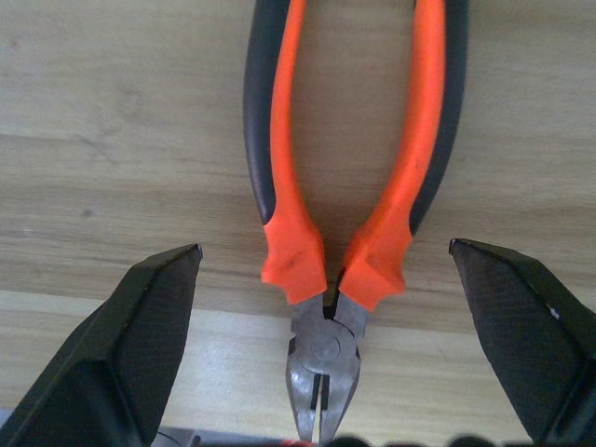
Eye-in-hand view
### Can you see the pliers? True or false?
true

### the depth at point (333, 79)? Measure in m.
0.104 metres

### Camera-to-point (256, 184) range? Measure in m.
0.102 metres

